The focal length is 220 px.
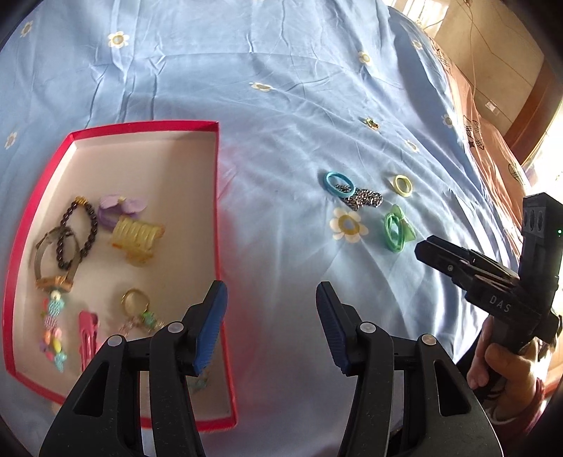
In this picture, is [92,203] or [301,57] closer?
[92,203]

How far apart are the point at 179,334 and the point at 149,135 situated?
23.9 cm

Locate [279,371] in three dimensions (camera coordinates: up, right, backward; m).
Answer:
(-0.097, 0.006, -0.127)

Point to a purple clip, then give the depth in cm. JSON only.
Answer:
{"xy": [117, 207], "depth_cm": 15.8}

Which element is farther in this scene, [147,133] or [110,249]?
[147,133]

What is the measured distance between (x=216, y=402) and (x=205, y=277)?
9.5 cm

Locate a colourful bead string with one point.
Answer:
(53, 332)

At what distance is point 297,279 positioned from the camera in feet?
0.554

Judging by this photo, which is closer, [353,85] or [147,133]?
[147,133]

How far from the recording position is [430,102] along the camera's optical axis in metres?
0.438

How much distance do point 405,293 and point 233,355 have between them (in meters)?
0.163

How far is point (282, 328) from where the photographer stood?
0.474ft

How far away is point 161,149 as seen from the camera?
0.714ft

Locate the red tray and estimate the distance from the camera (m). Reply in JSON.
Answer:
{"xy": [182, 234], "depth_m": 0.173}

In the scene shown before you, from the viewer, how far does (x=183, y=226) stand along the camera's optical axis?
0.580ft

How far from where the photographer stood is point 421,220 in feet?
0.810

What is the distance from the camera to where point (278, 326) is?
145 mm

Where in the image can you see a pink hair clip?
(87, 339)

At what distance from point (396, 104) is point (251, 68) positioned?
15.75 inches

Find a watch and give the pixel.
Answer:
(52, 262)

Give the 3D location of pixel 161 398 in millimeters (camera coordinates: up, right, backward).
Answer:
(-47, -30, -41)

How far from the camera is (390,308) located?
0.524 ft

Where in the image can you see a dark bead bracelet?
(79,233)
